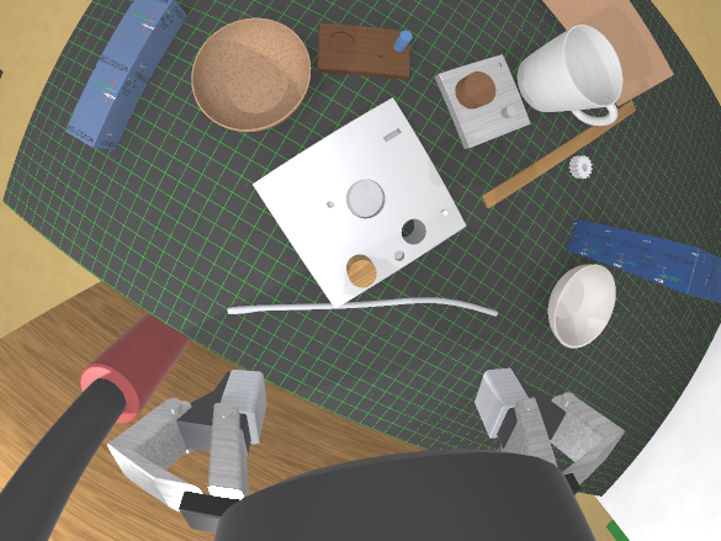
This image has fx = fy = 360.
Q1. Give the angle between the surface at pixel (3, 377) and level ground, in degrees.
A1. 90°

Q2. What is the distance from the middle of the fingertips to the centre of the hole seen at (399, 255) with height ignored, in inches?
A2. 2 inches

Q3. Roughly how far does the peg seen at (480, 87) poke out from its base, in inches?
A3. 1 inch

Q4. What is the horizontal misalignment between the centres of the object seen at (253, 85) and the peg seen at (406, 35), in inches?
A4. 6 inches

